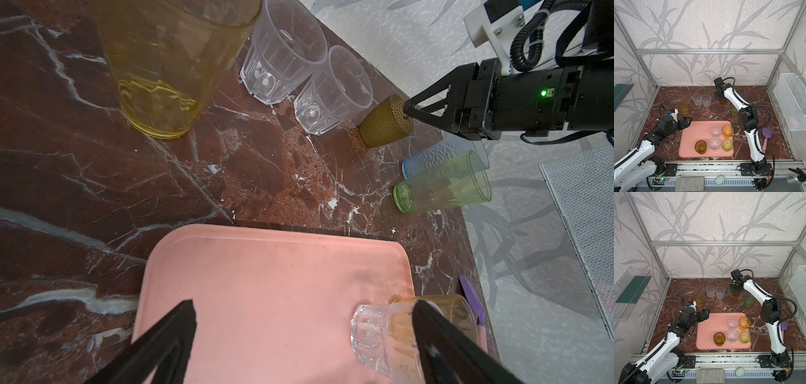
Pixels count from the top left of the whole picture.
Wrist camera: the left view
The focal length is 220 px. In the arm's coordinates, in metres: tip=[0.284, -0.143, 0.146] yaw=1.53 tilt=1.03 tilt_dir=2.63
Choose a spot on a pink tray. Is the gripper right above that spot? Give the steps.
Pink tray: at (265, 266)
Spot straight below the gripper: (213, 303)
Offset right in the picture ≈ 0.050 m
Offset up in the picture ≈ 0.032 m
Picture right, in the arm's axes = (cos(yaw), sin(yaw)) = (cos(1.53), sin(1.53)) = (0.041, 0.999)
Picture up, in the arm's axes = (-sin(yaw), cos(yaw)) = (-0.999, 0.041)
Move = offset right × picture right + offset up × picture up = 0.050 × (0.041, 0.999) + 0.032 × (-0.999, 0.041) = (-0.030, 0.051) m
Goal = tip + move = (0.284, -0.143) + (-0.030, 0.051) = (0.254, -0.092) m
Distance to move = √((-0.030)² + 0.051²) = 0.059 m
Lined up (within 0.02 m)? 0.059 ≥ 0.02, so no
